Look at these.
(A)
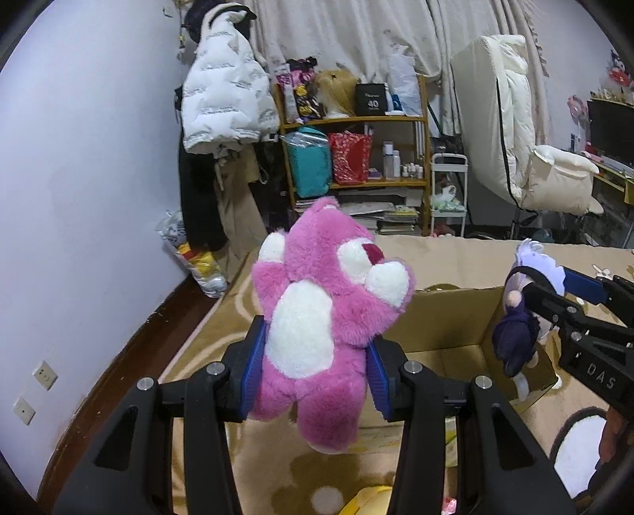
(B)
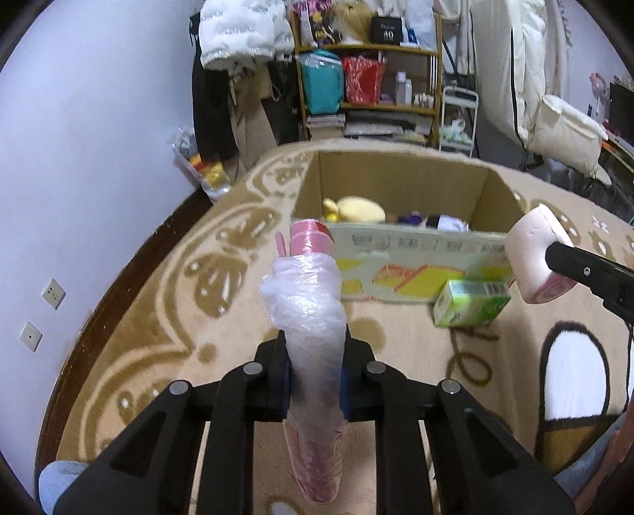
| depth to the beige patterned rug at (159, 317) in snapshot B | 11 inches. |
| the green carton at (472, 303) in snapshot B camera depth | 8 inches. |
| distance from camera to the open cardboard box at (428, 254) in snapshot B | 8 inches. |
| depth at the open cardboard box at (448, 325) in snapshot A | 10 inches. |
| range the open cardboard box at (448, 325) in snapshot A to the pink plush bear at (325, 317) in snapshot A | 9 inches. |
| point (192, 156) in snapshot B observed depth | 39 inches. |
